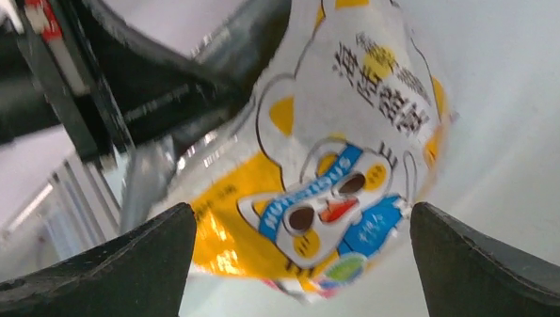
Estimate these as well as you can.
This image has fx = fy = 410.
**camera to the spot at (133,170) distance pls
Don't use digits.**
Twenty-seven centimetres.

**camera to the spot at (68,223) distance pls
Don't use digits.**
Sixty-six centimetres.

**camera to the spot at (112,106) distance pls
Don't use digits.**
Twenty-three centimetres.

